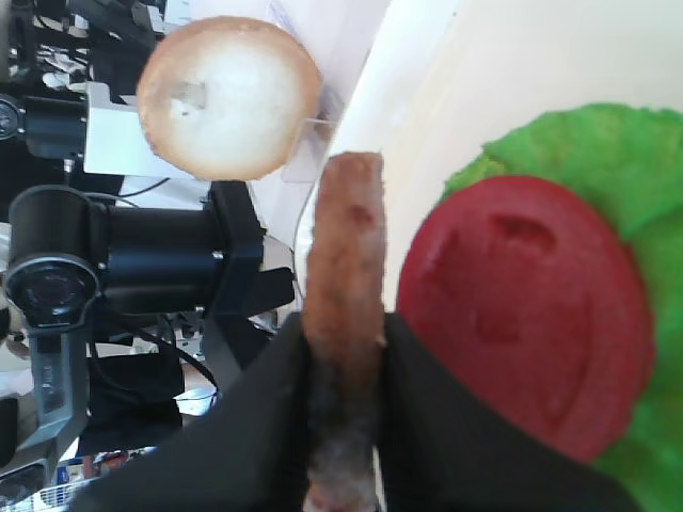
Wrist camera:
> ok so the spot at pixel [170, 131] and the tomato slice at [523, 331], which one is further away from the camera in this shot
the spot at pixel [170, 131]
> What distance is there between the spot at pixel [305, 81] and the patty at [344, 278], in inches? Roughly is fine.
around 8 in
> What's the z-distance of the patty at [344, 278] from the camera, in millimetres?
around 100 mm
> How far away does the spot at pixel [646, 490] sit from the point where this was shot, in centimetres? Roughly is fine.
around 11 cm
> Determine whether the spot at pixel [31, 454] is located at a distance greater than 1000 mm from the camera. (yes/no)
no
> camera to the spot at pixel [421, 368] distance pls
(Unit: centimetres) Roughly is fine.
around 9 cm
